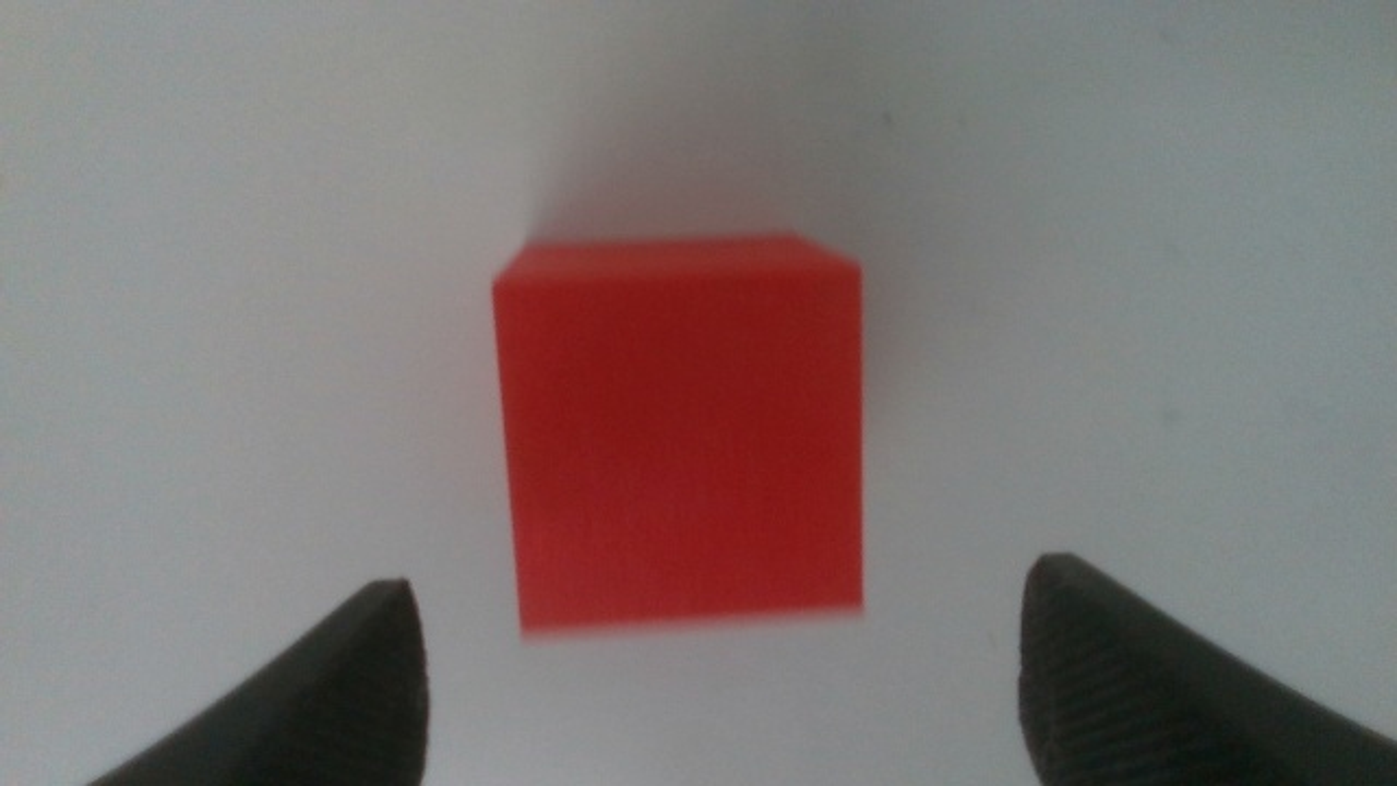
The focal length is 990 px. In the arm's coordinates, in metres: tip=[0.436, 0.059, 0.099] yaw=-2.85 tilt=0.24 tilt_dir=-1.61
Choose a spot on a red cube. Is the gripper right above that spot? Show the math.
Red cube: at (679, 433)
Where the gripper would land: (723, 577)
Gap right in the picture: about -0.005 m
Gap up in the picture: about 0.021 m
Picture right, in the arm's axes = (cos(yaw), sin(yaw)) = (cos(-2.85), sin(-2.85)) = (-0.958, -0.287)
Picture up, in the arm's axes = (-sin(yaw), cos(yaw)) = (0.287, -0.958)
Move = gap right * picture right + gap up * picture up = -0.005 * (-0.958, -0.287) + 0.021 * (0.287, -0.958) = (0.011, -0.019) m
Goal = tip + move = (0.436, 0.059) + (0.011, -0.019) = (0.447, 0.040) m
Distance to move = sqrt(0.011^2 + (-0.019)^2) = 0.022 m
Lined up (within 0.02 m)? 0.022 >= 0.02, so no
